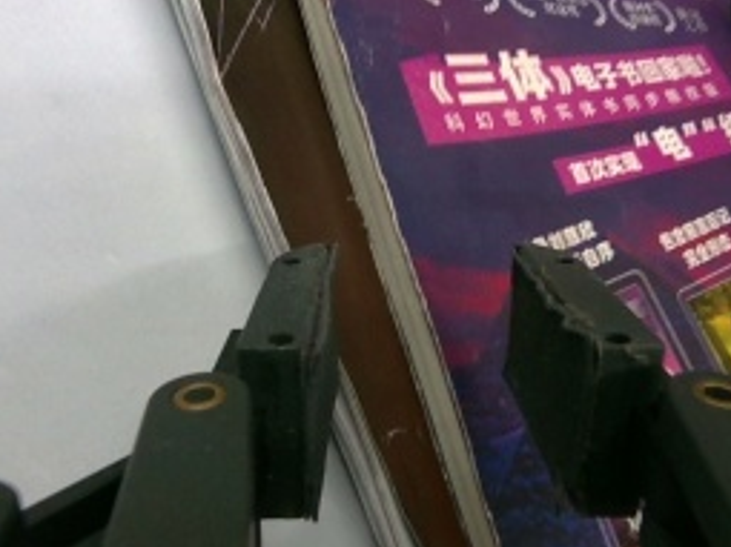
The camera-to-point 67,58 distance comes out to 13.7 centimetres.
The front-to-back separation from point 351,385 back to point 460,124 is 3.4 centimetres.
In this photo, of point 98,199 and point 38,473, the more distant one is point 98,199.
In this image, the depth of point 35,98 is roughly 12.9 centimetres.
